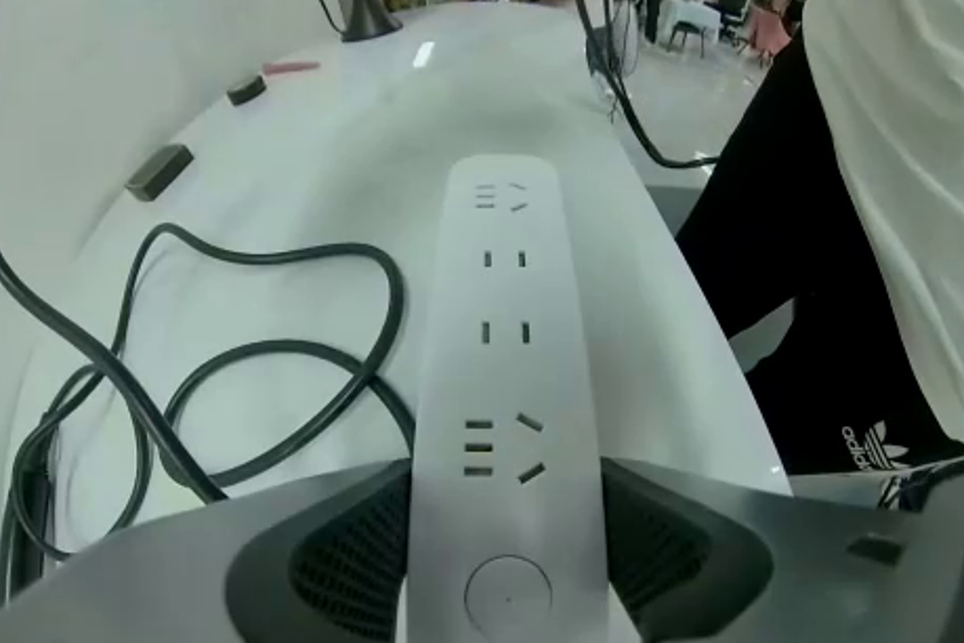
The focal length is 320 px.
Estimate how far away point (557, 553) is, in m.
0.072
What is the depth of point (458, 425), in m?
0.090
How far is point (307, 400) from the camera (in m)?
0.117
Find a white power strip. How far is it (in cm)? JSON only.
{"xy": [509, 572], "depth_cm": 6.9}
